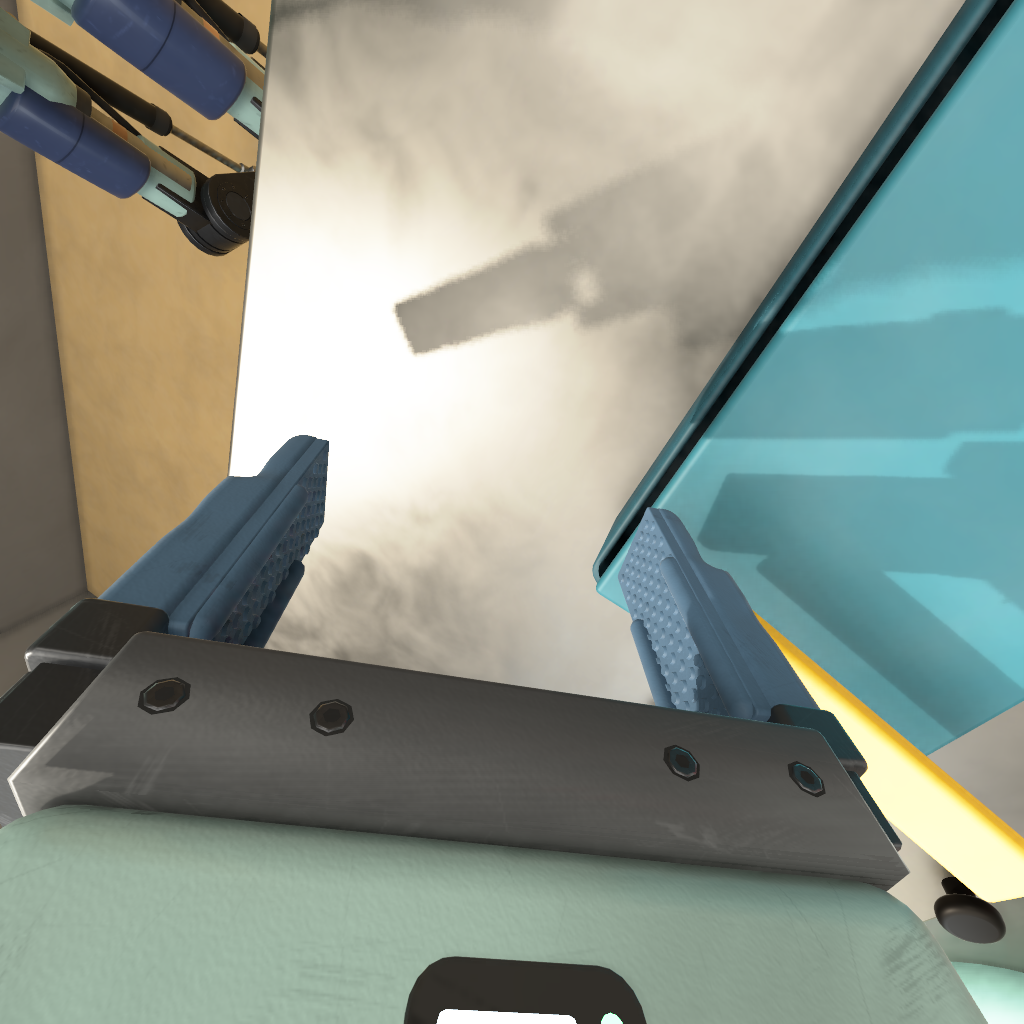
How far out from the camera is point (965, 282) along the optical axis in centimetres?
12.3

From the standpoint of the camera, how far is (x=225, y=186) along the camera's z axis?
67.7cm

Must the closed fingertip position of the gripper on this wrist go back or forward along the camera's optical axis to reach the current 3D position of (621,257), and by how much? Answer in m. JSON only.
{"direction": "forward", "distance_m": 0.052}

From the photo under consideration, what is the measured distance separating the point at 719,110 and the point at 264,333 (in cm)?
25.0

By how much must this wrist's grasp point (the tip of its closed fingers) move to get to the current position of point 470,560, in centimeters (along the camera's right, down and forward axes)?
(-1.7, 2.9, 15.1)

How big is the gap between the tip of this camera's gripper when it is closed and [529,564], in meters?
0.139

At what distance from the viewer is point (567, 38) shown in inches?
7.18

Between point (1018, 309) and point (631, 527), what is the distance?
0.504ft

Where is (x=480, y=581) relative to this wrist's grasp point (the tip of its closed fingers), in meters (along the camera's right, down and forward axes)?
(-0.011, 0.042, 0.155)

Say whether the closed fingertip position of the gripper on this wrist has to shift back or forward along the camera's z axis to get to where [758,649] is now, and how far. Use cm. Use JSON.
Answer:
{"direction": "back", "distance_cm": 5.1}

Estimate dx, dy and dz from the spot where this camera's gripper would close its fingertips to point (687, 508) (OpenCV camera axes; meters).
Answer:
(0.069, -0.002, 0.020)

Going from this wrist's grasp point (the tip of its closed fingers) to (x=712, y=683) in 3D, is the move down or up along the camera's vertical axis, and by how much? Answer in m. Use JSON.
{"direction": "down", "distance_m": 0.035}

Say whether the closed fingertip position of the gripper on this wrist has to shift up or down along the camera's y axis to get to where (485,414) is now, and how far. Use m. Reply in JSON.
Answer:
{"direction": "up", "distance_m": 0.051}

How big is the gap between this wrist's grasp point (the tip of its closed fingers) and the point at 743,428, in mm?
85

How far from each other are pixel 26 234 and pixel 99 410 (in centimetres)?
52.3

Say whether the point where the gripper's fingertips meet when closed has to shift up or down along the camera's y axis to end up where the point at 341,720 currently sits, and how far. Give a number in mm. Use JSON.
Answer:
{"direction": "down", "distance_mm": 23}

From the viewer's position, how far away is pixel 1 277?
55.44 inches

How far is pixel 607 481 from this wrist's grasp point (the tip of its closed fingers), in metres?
0.111

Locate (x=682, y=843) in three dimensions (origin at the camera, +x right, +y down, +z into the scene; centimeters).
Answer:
(1.8, 3.6, 5.4)

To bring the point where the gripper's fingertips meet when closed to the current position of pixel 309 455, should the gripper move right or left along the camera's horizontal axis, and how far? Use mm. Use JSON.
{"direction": "left", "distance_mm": 44}
